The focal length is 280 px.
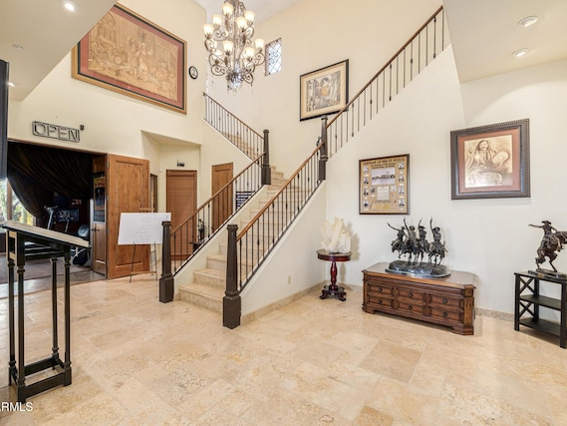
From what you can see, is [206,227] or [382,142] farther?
[206,227]

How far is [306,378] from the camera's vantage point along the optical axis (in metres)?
2.40

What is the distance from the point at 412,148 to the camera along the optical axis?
4.37 m

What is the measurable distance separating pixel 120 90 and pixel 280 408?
6.58 metres

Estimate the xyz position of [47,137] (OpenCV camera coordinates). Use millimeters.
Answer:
(-4137, -1326, 4878)

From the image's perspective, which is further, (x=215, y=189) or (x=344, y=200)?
(x=215, y=189)

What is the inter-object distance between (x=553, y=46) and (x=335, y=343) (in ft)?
13.0

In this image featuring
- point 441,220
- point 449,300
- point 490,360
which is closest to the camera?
point 490,360

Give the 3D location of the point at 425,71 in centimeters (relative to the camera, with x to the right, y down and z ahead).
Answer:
(212, -211, 420)

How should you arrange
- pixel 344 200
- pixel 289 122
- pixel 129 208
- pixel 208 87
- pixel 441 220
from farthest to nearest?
1. pixel 208 87
2. pixel 289 122
3. pixel 129 208
4. pixel 344 200
5. pixel 441 220

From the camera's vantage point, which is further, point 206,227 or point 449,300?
point 206,227

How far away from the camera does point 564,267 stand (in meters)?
3.36

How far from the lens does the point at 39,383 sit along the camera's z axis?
216cm

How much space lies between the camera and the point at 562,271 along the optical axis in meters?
3.37

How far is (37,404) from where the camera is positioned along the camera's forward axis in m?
2.07

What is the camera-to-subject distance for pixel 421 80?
4.25 meters

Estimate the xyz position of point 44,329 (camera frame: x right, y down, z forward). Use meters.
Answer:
(-2.87, 1.40, 3.34)

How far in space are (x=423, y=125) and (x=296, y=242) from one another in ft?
8.61

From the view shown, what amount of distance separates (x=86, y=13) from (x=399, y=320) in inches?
195

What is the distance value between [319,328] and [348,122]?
4349 mm

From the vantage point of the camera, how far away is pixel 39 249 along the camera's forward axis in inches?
88.3

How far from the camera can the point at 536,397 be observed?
2.17 metres

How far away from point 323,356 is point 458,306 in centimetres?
175
